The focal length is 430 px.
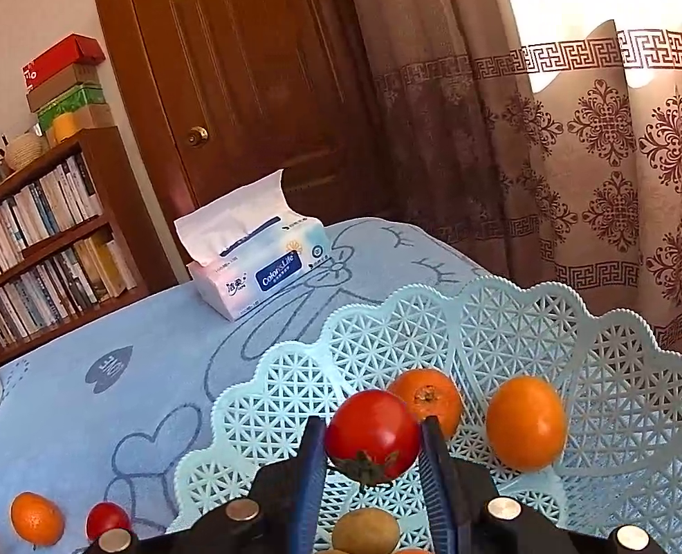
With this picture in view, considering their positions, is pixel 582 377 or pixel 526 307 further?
pixel 526 307

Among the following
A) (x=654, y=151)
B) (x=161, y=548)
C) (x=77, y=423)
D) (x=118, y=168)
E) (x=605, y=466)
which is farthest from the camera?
(x=118, y=168)

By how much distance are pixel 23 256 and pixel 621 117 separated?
1.664 metres

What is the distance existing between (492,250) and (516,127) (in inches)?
12.19

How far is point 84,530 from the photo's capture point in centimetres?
20.0

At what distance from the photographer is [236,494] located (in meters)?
0.168

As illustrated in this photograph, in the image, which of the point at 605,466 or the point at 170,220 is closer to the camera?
the point at 605,466

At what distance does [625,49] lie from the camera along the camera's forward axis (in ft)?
1.195

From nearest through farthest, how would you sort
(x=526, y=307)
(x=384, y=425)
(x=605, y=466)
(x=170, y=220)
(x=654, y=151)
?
(x=384, y=425), (x=605, y=466), (x=526, y=307), (x=654, y=151), (x=170, y=220)

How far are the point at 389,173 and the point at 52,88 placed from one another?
114.5 centimetres

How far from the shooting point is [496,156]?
0.927m

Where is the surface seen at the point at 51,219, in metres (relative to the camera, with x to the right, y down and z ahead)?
(-0.937, -0.211, 1.139)

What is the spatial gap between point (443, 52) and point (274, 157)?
66.2 centimetres

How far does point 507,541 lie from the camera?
62mm

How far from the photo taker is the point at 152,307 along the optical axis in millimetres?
482

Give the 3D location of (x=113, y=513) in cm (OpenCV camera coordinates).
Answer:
(-13.2, 12.7, 18.7)

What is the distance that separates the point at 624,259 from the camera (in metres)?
0.640

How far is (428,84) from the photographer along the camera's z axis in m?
0.893

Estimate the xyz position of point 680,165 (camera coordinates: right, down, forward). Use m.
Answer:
(0.407, -0.151, 0.383)

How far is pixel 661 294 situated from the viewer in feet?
1.484

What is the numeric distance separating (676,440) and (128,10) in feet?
5.239

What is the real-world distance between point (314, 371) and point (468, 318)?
88mm

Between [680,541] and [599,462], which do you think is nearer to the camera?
[680,541]
